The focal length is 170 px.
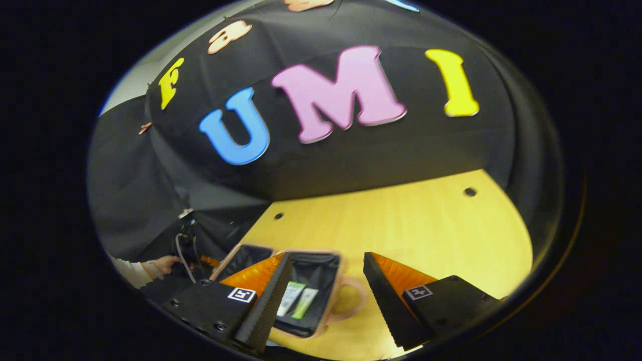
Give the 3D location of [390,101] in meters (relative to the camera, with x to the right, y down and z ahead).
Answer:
(0.211, -0.291, 0.397)

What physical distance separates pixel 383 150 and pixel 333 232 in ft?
1.27

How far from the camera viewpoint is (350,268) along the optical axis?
409mm

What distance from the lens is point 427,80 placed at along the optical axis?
0.31 m

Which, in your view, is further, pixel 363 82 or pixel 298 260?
pixel 298 260

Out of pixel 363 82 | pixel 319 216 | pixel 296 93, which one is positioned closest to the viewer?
pixel 363 82

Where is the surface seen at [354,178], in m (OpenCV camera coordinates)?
(0.131, -0.030, 0.645)

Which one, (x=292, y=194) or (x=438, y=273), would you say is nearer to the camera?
(x=438, y=273)

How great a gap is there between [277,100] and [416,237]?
0.67 meters

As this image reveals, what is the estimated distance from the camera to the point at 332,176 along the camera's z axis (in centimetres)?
65.1

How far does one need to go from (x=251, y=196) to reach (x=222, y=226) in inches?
11.46

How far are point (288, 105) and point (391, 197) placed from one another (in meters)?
0.56

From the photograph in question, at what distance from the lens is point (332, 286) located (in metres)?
0.34

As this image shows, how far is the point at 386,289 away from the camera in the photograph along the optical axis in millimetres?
77

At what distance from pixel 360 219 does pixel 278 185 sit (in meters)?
0.41

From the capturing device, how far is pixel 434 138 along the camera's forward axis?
44.9cm

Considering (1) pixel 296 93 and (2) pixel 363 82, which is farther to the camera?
(1) pixel 296 93

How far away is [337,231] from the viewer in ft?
1.87

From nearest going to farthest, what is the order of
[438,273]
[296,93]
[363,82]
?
[438,273], [363,82], [296,93]

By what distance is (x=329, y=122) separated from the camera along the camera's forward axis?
0.48 meters

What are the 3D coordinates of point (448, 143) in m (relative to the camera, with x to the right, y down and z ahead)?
(0.473, -0.177, 0.444)

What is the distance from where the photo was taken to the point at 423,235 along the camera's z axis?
0.41m

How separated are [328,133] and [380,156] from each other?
21.0 cm
